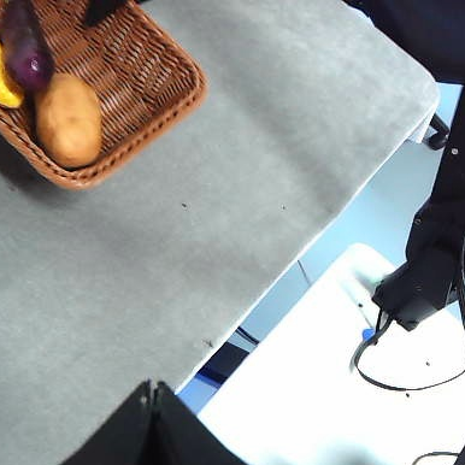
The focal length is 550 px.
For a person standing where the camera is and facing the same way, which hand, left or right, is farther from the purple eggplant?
right

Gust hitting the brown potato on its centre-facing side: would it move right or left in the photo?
left

